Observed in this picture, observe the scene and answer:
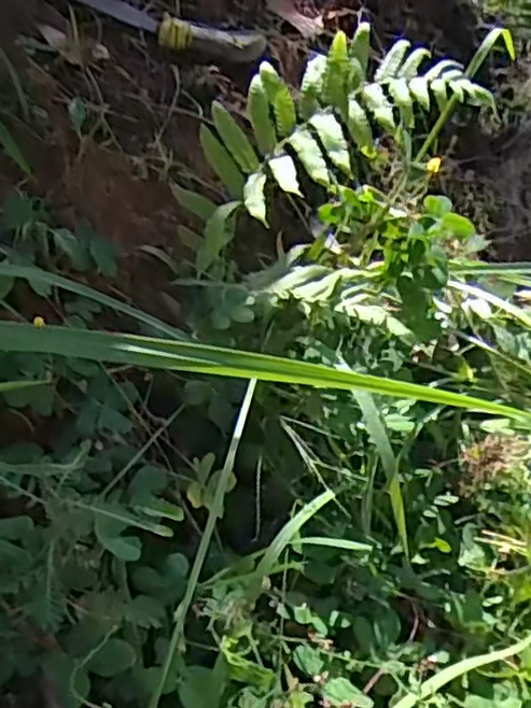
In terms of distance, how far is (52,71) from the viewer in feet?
2.268

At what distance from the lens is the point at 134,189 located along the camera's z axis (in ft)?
2.192

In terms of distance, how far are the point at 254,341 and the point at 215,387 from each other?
0.050 metres

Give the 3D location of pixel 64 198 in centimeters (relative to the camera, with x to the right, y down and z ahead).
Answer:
(-16.4, -12.6, 61.4)

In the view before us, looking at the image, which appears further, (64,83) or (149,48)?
(149,48)

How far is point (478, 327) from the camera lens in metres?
0.739

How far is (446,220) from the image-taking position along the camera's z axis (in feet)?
1.876

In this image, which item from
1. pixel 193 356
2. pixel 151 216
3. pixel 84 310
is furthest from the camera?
pixel 151 216

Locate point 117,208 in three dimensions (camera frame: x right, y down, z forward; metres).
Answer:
(-0.127, -0.125, 0.645)

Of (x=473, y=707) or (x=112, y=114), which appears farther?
(x=112, y=114)

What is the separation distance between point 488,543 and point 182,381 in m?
0.325

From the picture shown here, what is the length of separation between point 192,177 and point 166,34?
0.195m

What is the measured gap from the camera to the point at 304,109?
0.555m

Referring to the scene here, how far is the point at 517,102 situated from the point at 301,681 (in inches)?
43.37

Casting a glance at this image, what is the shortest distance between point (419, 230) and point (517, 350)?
0.719ft

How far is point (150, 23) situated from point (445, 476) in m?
0.571

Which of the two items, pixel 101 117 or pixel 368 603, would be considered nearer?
pixel 368 603

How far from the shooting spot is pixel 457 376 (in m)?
0.712

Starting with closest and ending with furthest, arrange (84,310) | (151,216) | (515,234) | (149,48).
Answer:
1. (84,310)
2. (151,216)
3. (149,48)
4. (515,234)

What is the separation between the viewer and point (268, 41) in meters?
0.833

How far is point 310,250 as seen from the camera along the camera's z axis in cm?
63.6

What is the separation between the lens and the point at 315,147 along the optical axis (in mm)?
542

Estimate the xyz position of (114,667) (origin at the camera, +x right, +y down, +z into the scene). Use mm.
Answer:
(-91, 190, 429)
